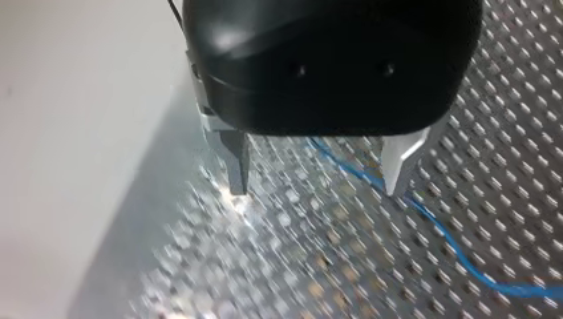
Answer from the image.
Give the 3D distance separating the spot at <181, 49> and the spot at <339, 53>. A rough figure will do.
About 34 centimeters
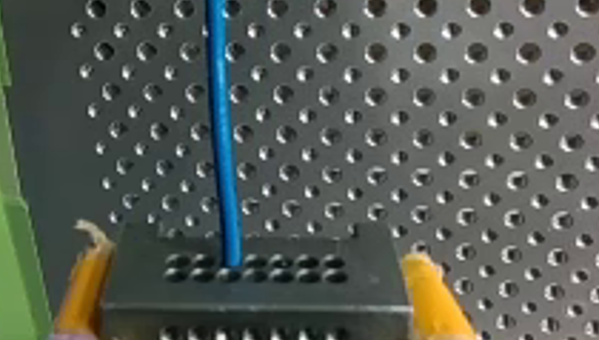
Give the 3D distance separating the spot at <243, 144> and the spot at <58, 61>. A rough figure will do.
About 9 centimeters
